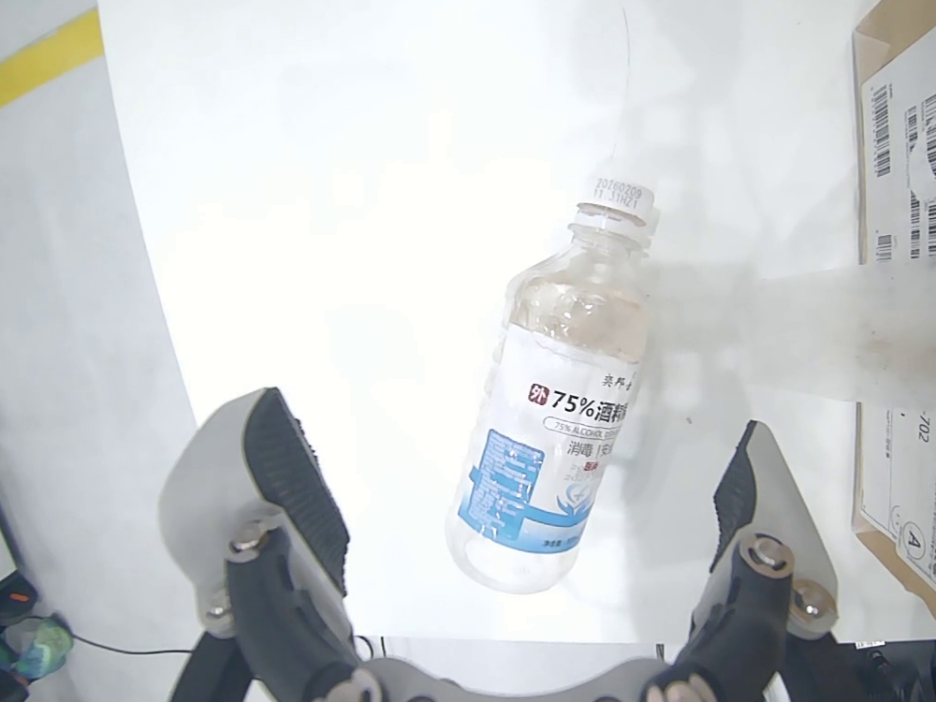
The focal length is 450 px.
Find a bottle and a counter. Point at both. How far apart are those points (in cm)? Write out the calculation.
Bottle: pixel (571, 346), depth ≈ 16.6 cm
Counter: pixel (357, 138), depth ≈ 21.8 cm
Offset across the image ≈ 14.9 cm
Depth offset = 21.8 − 16.6 = 5.2 cm
Total distance = √(offset across the image² + depth offset²) = √(14.9² + 5.2²) = 15.8 cm
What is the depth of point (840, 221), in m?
0.194
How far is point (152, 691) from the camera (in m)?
1.308
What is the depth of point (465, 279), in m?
0.228
